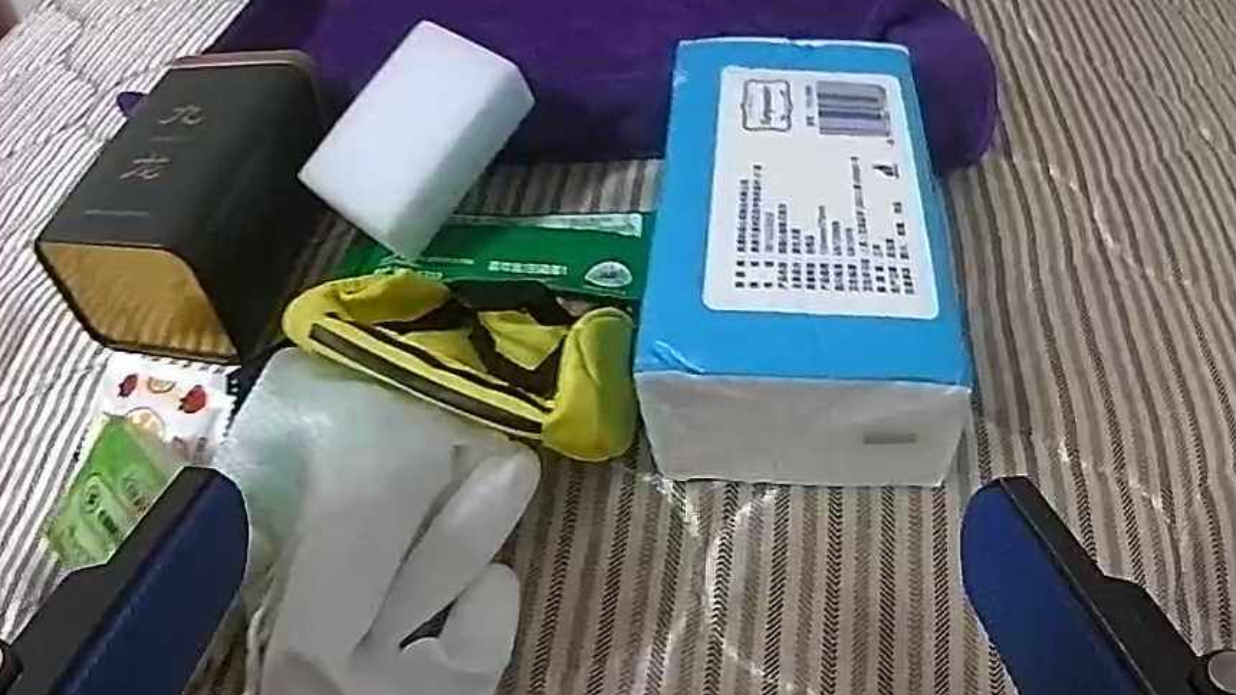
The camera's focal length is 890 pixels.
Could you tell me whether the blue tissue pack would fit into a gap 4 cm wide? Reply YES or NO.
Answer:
NO
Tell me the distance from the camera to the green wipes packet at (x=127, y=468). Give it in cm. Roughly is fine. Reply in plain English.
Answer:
The depth is 24 cm.
